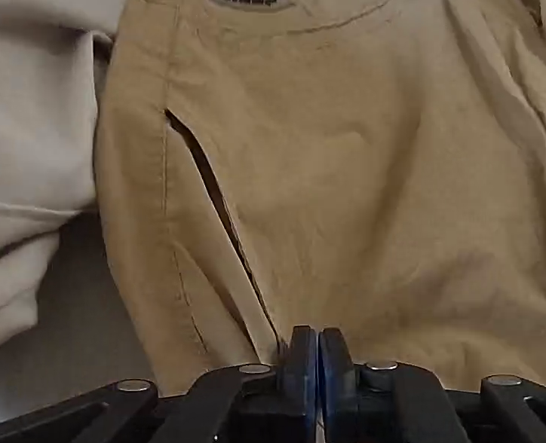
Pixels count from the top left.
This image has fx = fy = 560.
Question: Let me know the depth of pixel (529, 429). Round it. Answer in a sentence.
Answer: Pixel (529, 429) appears at a camera distance of 0.07 m.

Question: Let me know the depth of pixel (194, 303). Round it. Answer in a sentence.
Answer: Pixel (194, 303) appears at a camera distance of 0.17 m.

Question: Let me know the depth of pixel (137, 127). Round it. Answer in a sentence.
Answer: Pixel (137, 127) appears at a camera distance of 0.18 m.

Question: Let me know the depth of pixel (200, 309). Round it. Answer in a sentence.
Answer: Pixel (200, 309) appears at a camera distance of 0.17 m.

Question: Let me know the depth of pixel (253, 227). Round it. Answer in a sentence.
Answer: Pixel (253, 227) appears at a camera distance of 0.18 m.

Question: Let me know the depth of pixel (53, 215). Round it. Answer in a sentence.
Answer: Pixel (53, 215) appears at a camera distance of 0.16 m.

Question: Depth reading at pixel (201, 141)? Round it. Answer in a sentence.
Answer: Seen from the camera, pixel (201, 141) lies at a depth of 0.19 m.

